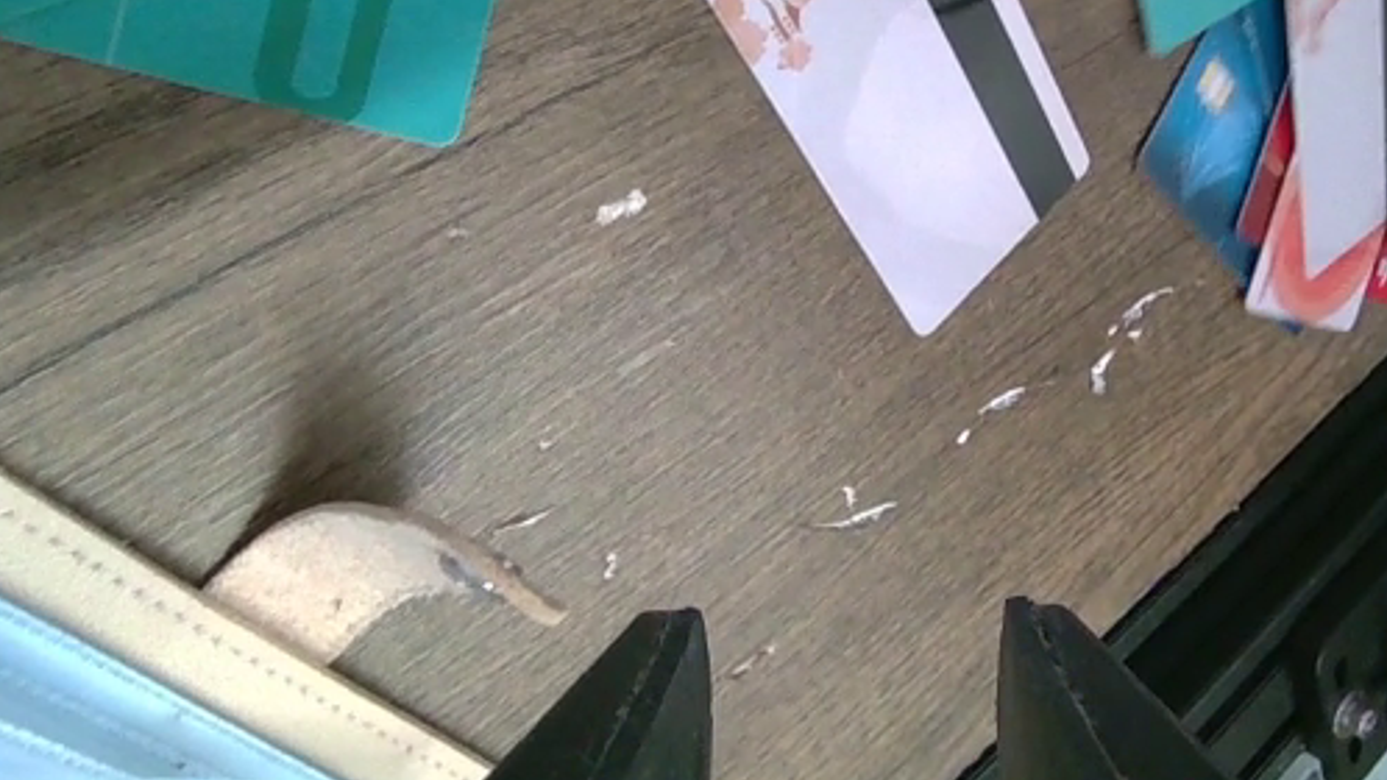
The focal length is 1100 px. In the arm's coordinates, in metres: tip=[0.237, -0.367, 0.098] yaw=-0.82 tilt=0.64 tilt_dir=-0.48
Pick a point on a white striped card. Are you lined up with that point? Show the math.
White striped card: at (887, 59)
Spot straight below the gripper: (518, 395)
Error right in the picture ≈ 0.069 m
Error up in the picture ≈ 0.048 m
Picture right, in the arm's axes = (cos(yaw), sin(yaw)) = (cos(-0.82), sin(-0.82)) = (0.682, -0.731)
Picture up, in the arm's axes = (-sin(yaw), cos(yaw)) = (0.731, 0.682)
Move = error right × picture right + error up × picture up = 0.069 × (0.682, -0.731) + 0.048 × (0.731, 0.682) = (0.082, -0.018) m
Goal = tip + move = (0.237, -0.367) + (0.082, -0.018) = (0.319, -0.385) m
Length of the move = √(0.082² + (-0.018)²) = 0.084 m
Lined up (within 0.02 m)? 0.084 ≥ 0.02, so no
